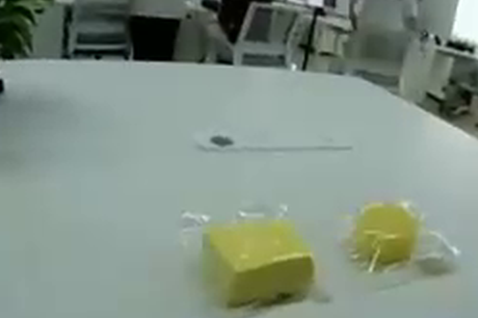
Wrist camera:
How wide do my fingers need to spread to hold the yellow block seen at <257, 263>? 101 millimetres.
Range to the yellow block seen at <257, 263>? 346 millimetres.
